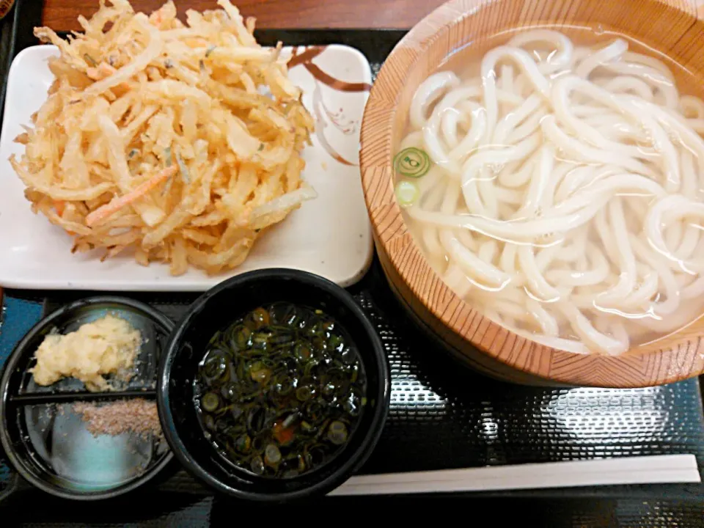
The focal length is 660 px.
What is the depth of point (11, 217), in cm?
32.9
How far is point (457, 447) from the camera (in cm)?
30.0
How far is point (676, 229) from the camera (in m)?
0.272
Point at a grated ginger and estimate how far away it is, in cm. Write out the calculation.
Pixel: (88, 353)
Edges: (31, 369), (141, 340)
Size in pixels = √((141 - 31)² + (369 - 340)²) = 114 px
Real size ≈ 5.1 cm
Distance = focal length × real size / size in pixels = 660 × 5.1 / 114 = 29.5 cm
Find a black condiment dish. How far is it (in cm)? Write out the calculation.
Pixel: (196, 346)
Edges: (199, 478), (333, 284)
Size in pixels = √((333 - 199)² + (478 - 284)²) = 236 px
Real size ≈ 9.5 cm
Distance = focal length × real size / size in pixels = 660 × 9.5 / 236 = 26.6 cm
